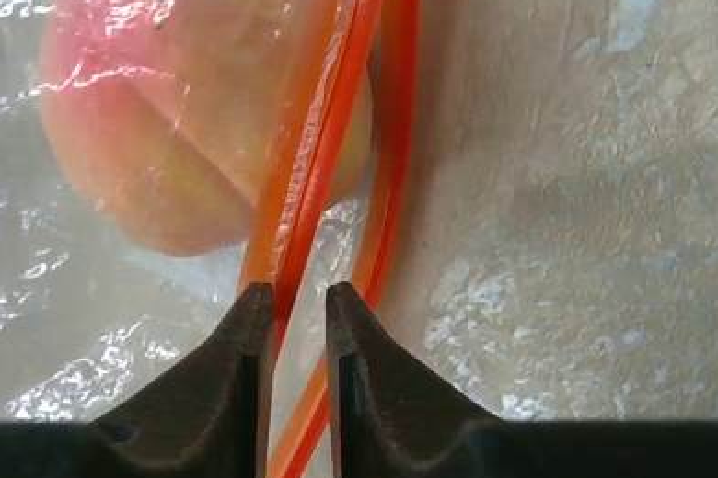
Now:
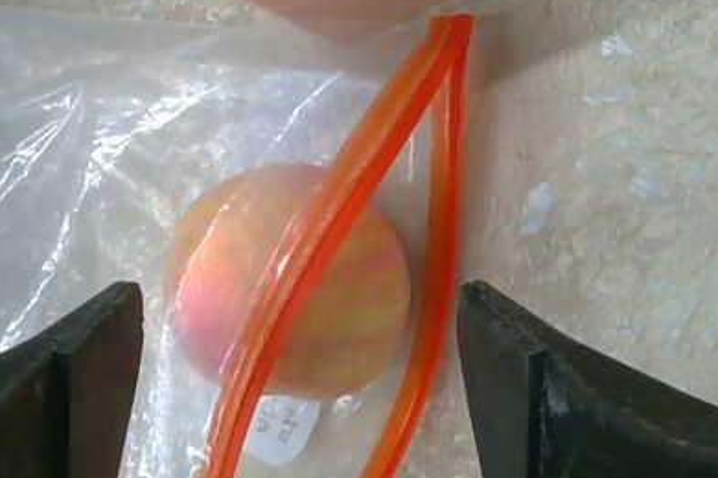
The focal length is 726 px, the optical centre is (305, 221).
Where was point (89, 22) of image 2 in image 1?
out of view
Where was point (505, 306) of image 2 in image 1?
on the gripper
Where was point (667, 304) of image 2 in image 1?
out of view
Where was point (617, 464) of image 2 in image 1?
on the gripper
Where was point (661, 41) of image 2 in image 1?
out of view
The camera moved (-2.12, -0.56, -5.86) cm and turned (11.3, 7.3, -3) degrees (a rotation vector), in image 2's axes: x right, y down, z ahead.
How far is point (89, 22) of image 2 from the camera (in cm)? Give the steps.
Same point in image 1: out of view, so can't triangulate
Depth by eye ≈ 29.3 cm
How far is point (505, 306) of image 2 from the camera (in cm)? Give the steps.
Same point in image 1: it moves with the camera, so can't triangulate
Depth by eye ≈ 12.8 cm
